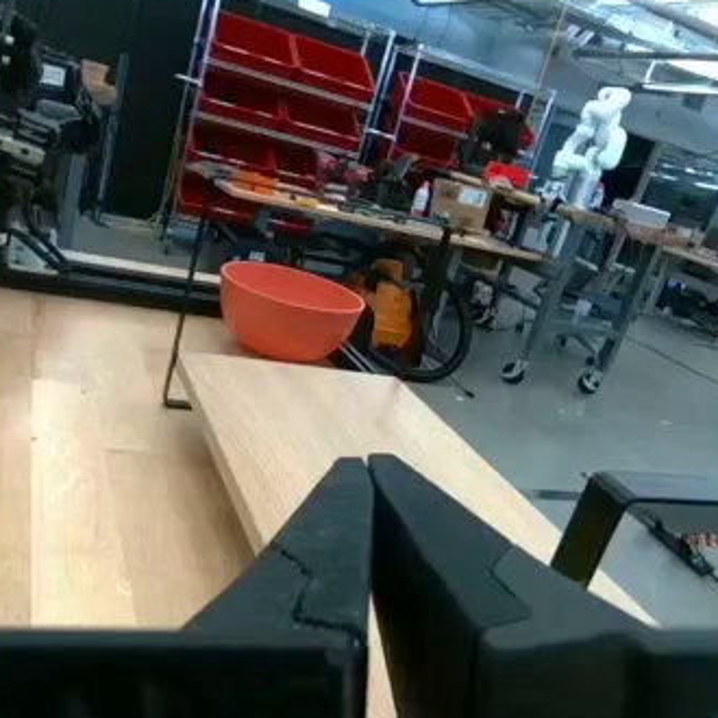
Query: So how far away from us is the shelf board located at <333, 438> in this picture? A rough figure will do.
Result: Around 460 mm.
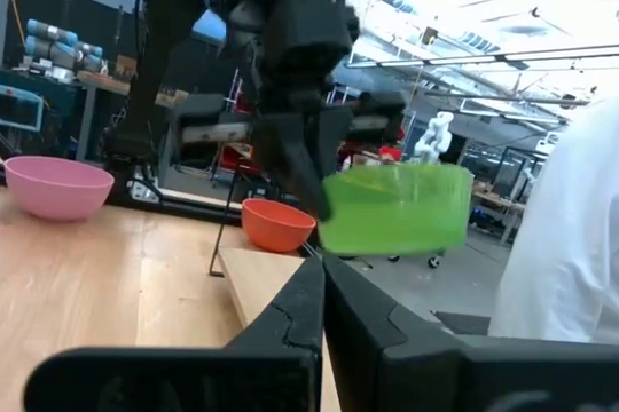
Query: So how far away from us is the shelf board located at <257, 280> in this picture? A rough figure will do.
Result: Around 469 mm.
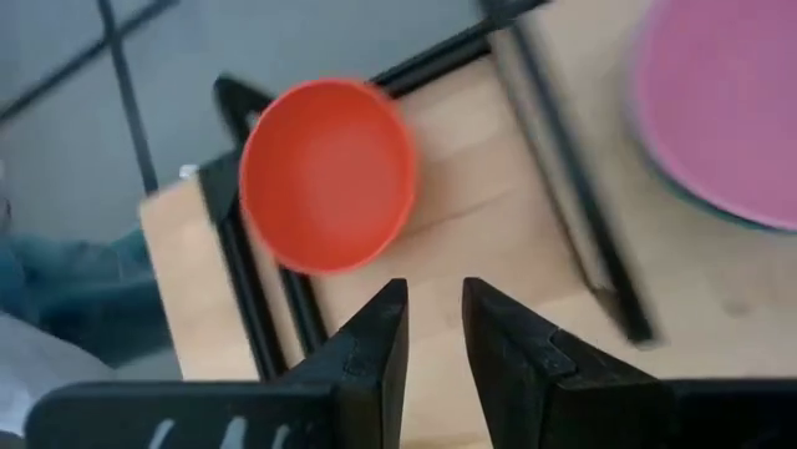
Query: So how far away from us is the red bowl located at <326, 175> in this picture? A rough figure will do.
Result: Around 374 mm.
